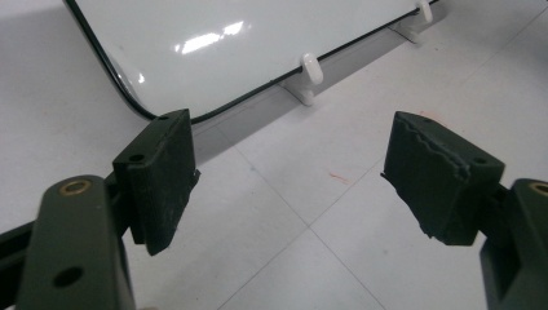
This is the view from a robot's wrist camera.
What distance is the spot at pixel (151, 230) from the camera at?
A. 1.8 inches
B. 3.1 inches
B

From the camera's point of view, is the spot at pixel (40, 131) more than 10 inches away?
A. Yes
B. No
B

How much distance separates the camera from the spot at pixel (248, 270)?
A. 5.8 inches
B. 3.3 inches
A

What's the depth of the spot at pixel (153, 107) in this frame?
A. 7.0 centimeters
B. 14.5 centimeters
B

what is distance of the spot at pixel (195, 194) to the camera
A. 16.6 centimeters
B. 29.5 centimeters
A

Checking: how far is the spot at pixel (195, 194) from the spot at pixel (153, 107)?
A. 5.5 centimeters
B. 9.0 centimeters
A

